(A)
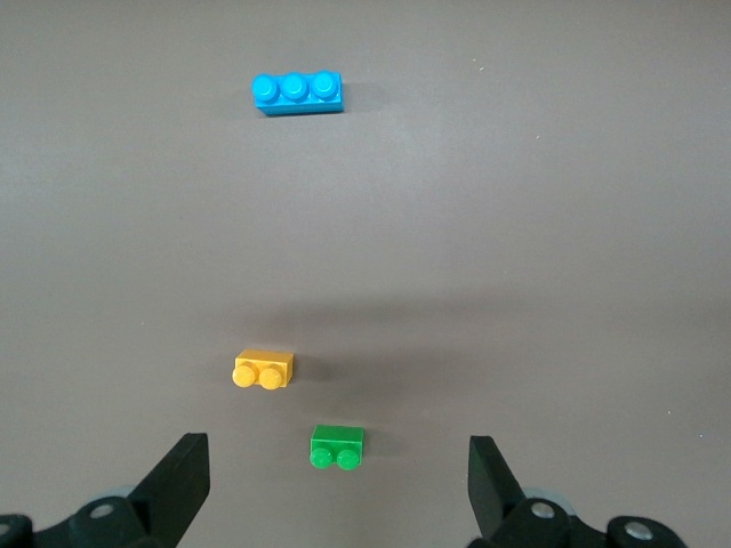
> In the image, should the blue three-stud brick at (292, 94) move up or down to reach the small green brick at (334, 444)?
Down.
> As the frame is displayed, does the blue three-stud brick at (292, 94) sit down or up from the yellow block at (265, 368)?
Up.
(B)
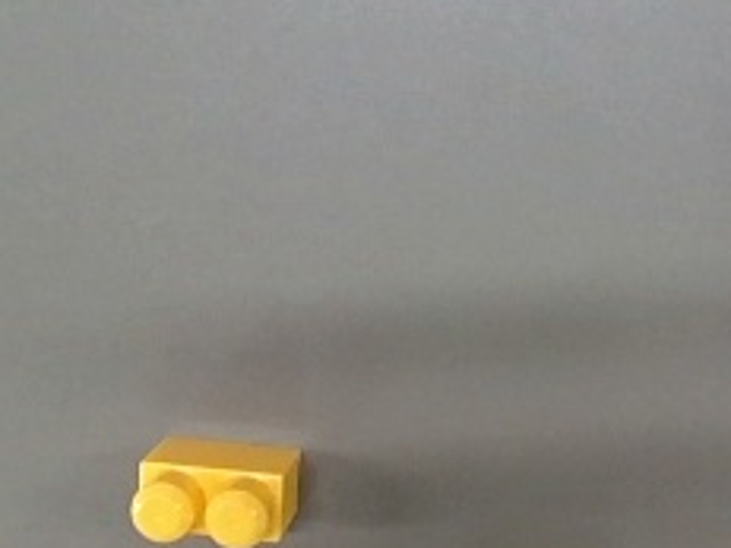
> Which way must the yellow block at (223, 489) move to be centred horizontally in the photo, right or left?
Right.
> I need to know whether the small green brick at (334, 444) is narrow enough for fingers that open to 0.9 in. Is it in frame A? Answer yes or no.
No.
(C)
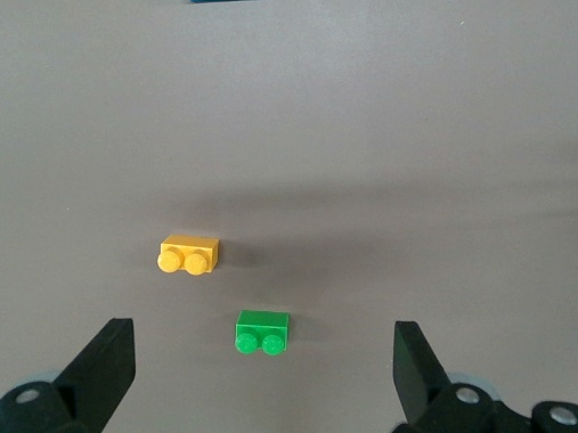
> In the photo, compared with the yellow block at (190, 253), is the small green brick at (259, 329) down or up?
Down.
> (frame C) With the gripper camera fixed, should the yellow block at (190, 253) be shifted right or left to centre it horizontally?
Right.
